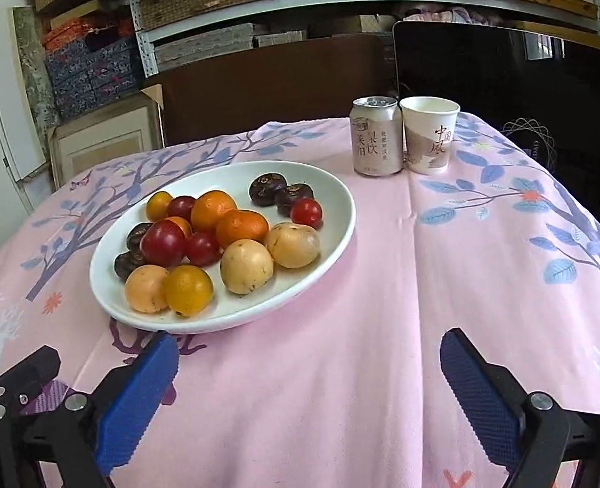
3D dist point column 168, row 20 to point column 392, row 44:
32 in
closer: point column 269, row 250 or point column 342, row 11:
Point column 269, row 250
distant one of point column 493, row 39, point column 193, row 52:
Point column 193, row 52
distance from point column 297, row 310 to point column 493, row 39:
44 in
